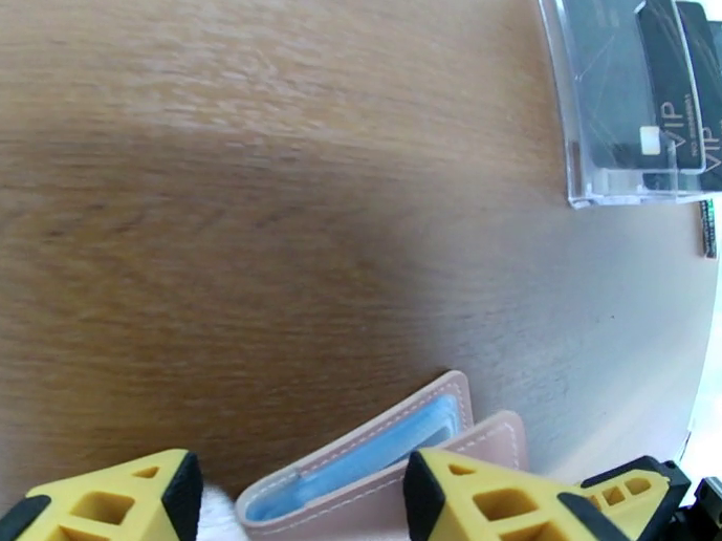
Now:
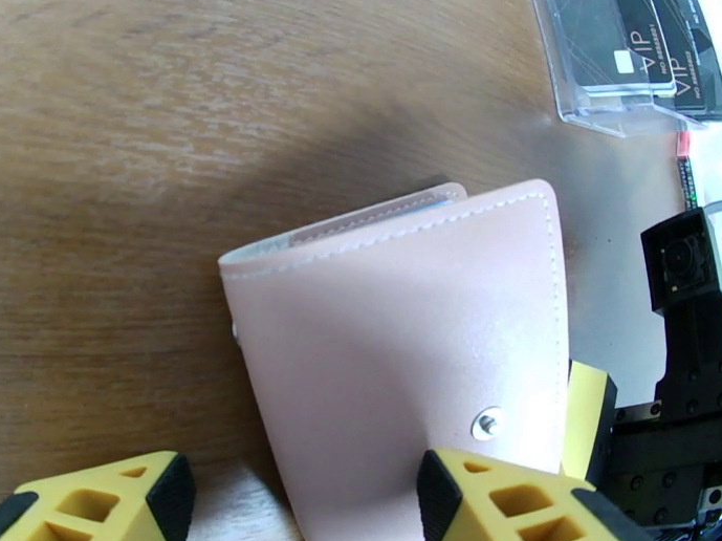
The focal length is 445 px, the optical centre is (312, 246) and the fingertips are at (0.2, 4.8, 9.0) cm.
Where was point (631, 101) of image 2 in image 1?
[653, 179]
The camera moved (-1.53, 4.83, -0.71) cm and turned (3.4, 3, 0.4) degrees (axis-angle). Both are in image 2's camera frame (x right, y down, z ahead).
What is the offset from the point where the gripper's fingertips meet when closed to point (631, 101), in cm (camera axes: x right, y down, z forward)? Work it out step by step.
Same point in image 1: (653, 179)
Lens distortion: too large to triangulate
Depth by eye ~ 14.7 cm
Right of the camera ~ 14.2 cm
Down from the camera ~ -6.5 cm
From the fingertips = (right, down, depth) - fingertips = (14.2, -6.5, 14.7) - (0.2, 4.8, 9.0) = (14.0, -11.3, 5.7) cm
Would the fingertips close on that exact spot? no
